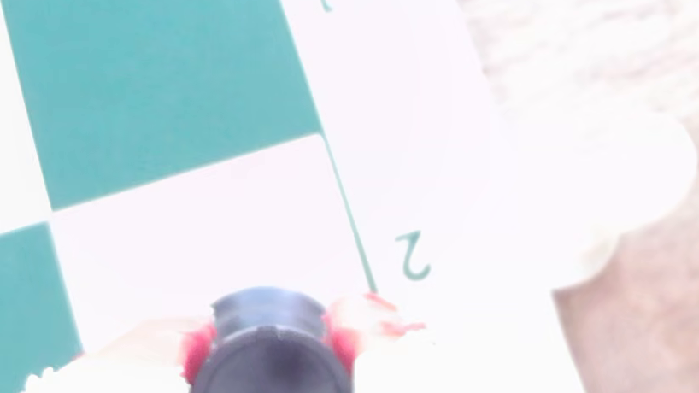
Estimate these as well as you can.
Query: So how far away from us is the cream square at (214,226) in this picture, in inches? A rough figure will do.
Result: The cream square at (214,226) sits about 5 in away.
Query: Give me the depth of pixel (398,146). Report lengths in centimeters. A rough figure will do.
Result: Its depth is about 14 cm.
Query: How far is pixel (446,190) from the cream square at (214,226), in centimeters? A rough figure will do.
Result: About 3 cm apart.
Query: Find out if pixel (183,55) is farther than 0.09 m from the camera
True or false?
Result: True
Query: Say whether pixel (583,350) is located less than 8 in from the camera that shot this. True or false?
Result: True
